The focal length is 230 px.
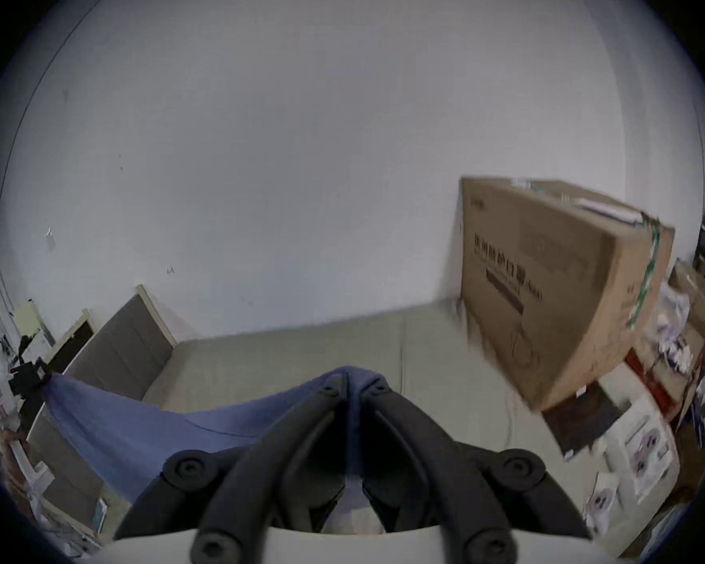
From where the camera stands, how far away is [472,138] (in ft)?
2.061

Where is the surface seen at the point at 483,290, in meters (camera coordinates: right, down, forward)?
(0.464, 0.031, 0.721)

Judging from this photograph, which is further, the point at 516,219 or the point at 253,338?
the point at 253,338

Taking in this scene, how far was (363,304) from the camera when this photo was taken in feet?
3.107

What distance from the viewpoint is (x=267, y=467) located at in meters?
0.046

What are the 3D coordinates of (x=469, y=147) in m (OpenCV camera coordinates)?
(0.411, -0.473, 0.646)

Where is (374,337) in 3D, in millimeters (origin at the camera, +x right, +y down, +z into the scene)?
(80, 206, 826)

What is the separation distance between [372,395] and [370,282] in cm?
81.4

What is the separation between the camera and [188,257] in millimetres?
803

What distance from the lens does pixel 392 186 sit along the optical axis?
0.723m

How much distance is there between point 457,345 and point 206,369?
3.268ft

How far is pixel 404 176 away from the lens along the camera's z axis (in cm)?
70.4

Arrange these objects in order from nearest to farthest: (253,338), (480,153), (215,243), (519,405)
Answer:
1. (519,405)
2. (480,153)
3. (215,243)
4. (253,338)

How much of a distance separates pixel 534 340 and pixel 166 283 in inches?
55.78

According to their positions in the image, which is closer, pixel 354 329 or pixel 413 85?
pixel 413 85

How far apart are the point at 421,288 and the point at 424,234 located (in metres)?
0.236

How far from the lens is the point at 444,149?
2.146 ft

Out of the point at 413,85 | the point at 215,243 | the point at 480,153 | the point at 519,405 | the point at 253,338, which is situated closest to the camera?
the point at 519,405

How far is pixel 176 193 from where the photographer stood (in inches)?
26.32

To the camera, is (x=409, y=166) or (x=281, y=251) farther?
(x=281, y=251)

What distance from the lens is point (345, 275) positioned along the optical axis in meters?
0.879

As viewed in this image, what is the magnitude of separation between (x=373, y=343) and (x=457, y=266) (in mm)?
465

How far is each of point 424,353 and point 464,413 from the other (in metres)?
0.248
